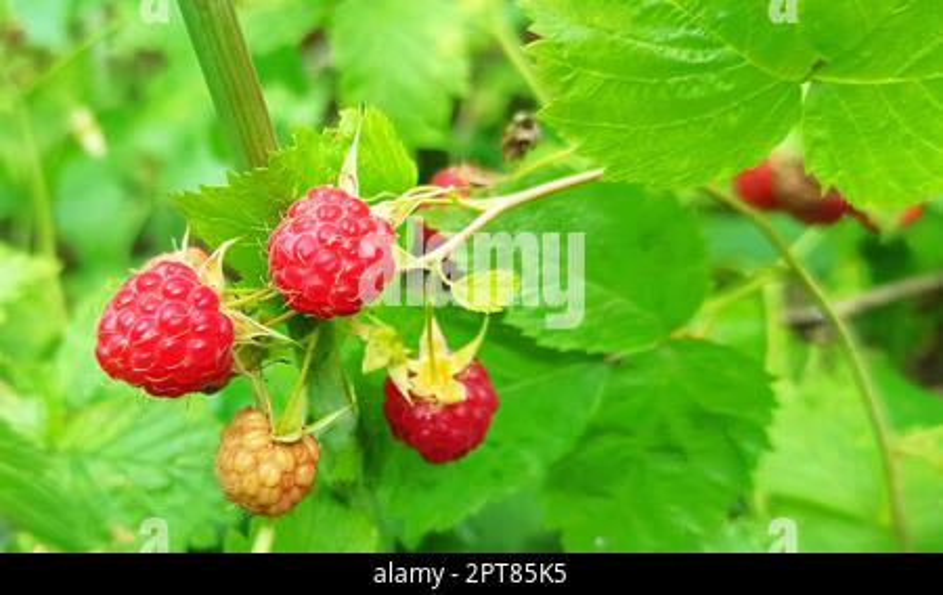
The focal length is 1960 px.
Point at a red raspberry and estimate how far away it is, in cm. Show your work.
Position in the image: (166, 332)
Endpoints: (112, 298), (229, 376)
Size in the image = sqrt((229 - 112)**2 + (376 - 298)**2) = 141 px
True size ~ 1.8 cm
Depth = focal length * true size / size in the image = 1960 * 1.8 / 141 = 25.0 cm
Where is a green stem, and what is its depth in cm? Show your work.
Position in the image: (851, 357)
Endpoints: (713, 189), (910, 549)
Size in the image = sqrt((910 - 713)**2 + (549 - 189)**2) = 410 px
True size ~ 6.7 cm
Depth = focal length * true size / size in the image = 1960 * 6.7 / 410 = 32.0 cm
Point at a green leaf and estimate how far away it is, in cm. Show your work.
Position in the image: (506, 449)
Endpoints: (380, 510), (600, 363)
Size in the image = sqrt((600 - 380)**2 + (510 - 363)**2) = 265 px
True size ~ 4.2 cm
Depth = focal length * true size / size in the image = 1960 * 4.2 / 265 = 31.1 cm
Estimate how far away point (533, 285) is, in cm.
30.7
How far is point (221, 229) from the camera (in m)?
0.267
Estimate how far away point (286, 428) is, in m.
0.263
